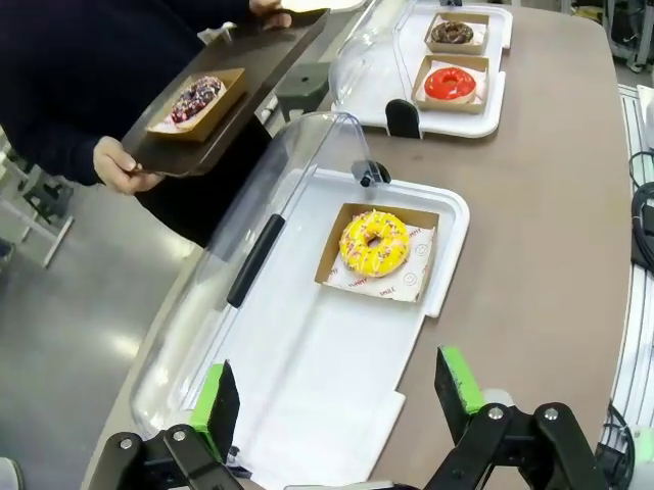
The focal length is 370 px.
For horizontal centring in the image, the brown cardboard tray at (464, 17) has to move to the left.
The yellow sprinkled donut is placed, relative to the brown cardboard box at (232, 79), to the right in this shot.
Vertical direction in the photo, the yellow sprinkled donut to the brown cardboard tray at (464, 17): up.
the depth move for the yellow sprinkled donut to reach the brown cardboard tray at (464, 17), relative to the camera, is farther
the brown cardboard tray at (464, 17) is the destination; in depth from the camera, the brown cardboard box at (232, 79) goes farther
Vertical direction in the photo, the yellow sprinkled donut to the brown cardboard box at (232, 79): up.
